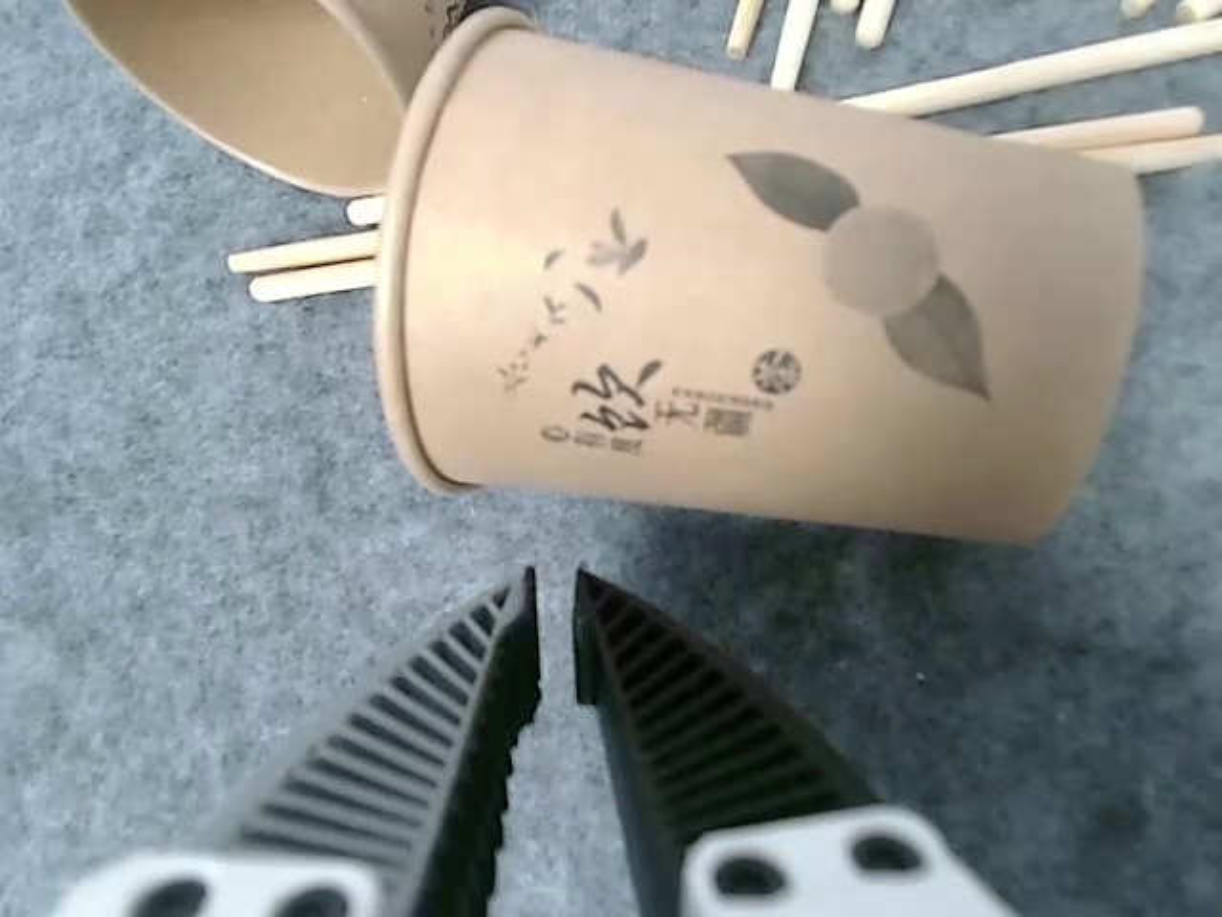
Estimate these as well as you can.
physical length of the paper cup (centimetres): 8
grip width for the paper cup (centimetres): 5
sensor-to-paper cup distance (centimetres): 9
